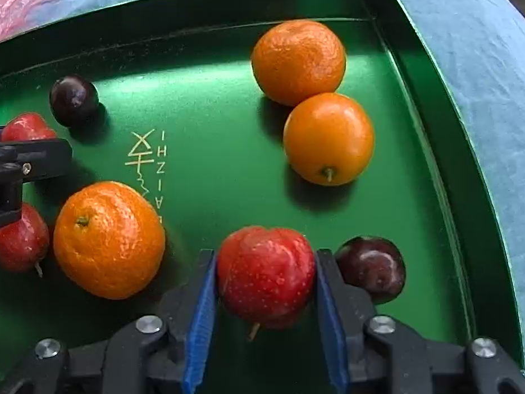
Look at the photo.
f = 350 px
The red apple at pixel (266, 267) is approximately 3.1 centimetres in width.
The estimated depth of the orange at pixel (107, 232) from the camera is 10.8 centimetres.
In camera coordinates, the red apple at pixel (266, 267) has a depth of 10.0 centimetres.
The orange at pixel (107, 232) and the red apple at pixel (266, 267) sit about 5.5 centimetres from each other.
